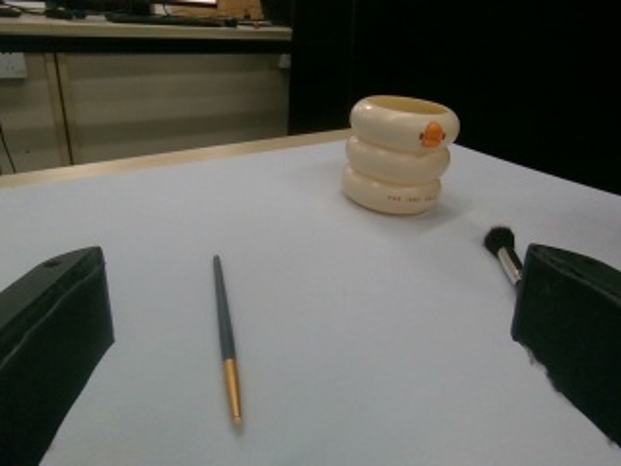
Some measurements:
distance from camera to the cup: 36.7 centimeters.
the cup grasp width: 9.8 centimeters.
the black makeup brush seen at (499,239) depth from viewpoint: 35.3 centimeters.
